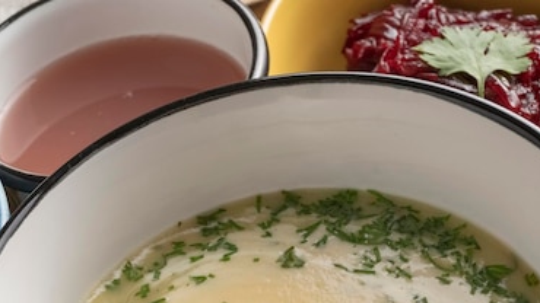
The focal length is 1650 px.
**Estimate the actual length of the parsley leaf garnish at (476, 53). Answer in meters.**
approx. 0.030 meters

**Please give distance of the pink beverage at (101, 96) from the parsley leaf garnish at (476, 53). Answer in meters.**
approx. 0.110 meters

